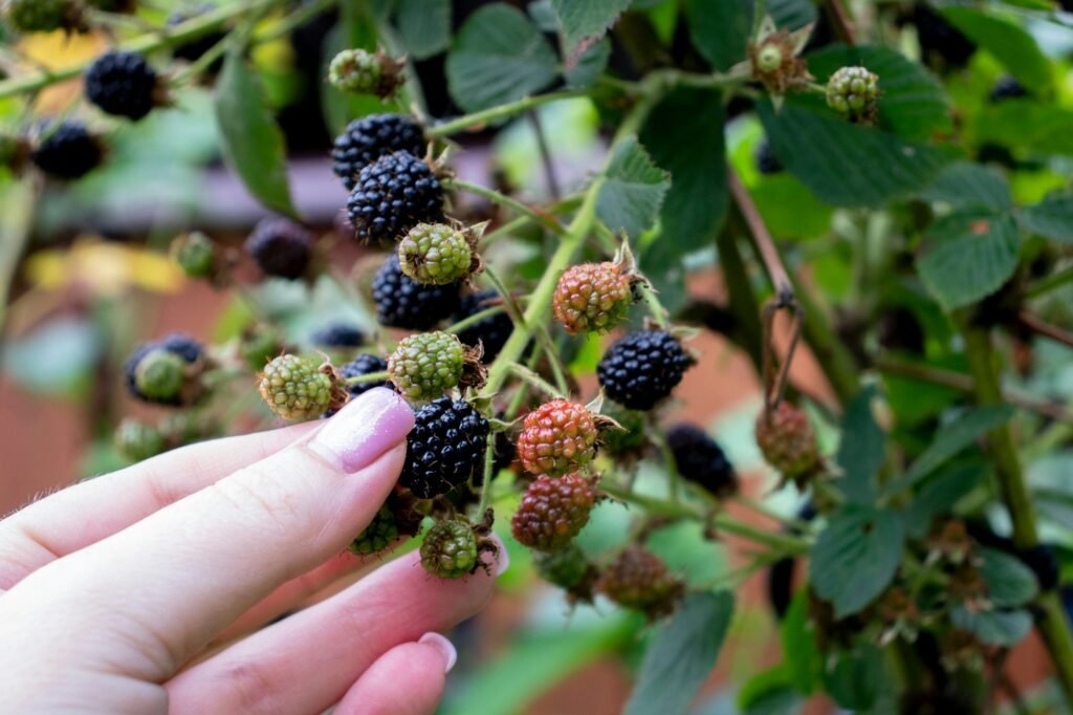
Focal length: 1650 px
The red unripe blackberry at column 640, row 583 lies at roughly 39 cm from the camera.
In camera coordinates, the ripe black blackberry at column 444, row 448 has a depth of 30 cm.
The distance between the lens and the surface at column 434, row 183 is 33 cm.
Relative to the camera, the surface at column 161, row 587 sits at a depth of 31 cm.
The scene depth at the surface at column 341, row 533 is 32 cm.
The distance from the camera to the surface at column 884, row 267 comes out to 52 cm.
